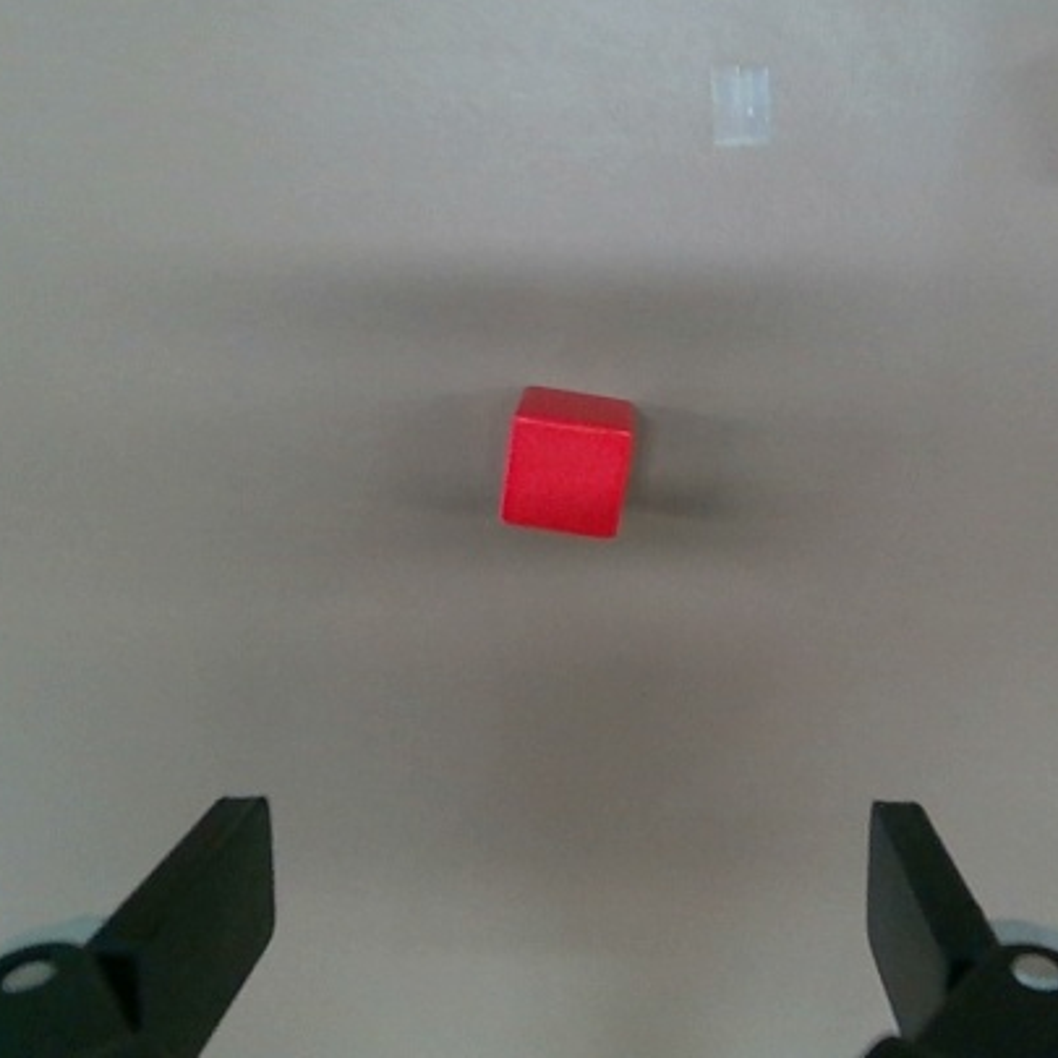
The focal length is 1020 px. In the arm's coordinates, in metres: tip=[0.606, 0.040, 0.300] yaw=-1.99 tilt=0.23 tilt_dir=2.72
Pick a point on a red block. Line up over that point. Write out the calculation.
Red block: at (568, 442)
Where the gripper would land: (613, 370)
Offset right in the image ≈ -0.018 m
Offset up in the image ≈ -0.018 m
Image right, in the arm's axes = (cos(yaw), sin(yaw)) = (cos(-1.99), sin(-1.99)) = (-0.407, -0.913)
Image up, in the arm's axes = (-sin(yaw), cos(yaw)) = (0.913, -0.407)
Move = offset right × image right + offset up × image up = -0.018 × (-0.407, -0.913) + (-0.018) × (0.913, -0.407) = (-0.009, 0.024) m
Target = tip + move = (0.606, 0.040) + (-0.009, 0.024) = (0.597, 0.064) m
Length of the move = √((-0.009)² + 0.024²) = 0.026 m
Lined up already (within 0.02 m)? 0.026 ≥ 0.02, so no
